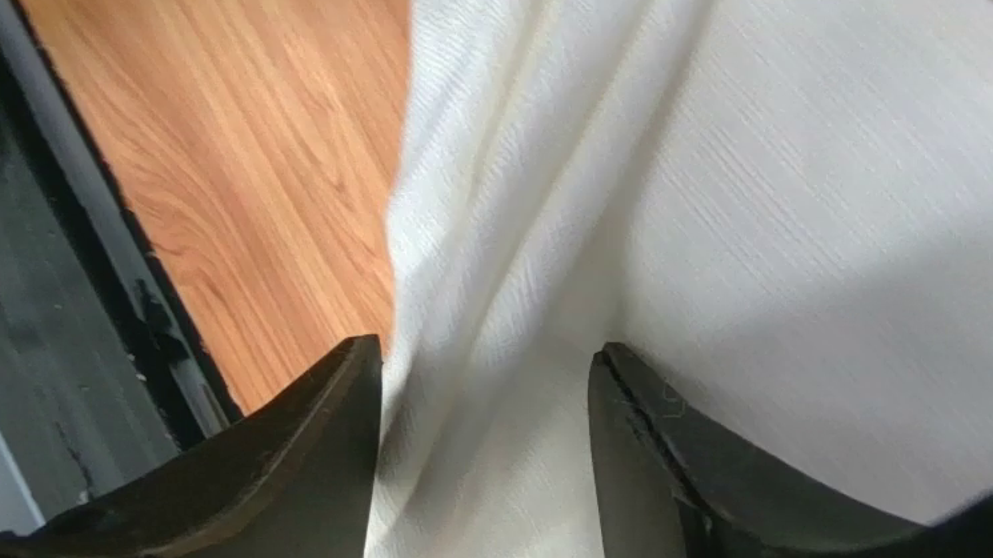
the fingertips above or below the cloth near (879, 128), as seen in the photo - below
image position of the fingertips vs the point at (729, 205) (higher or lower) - lower
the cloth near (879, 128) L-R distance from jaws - 5 cm right
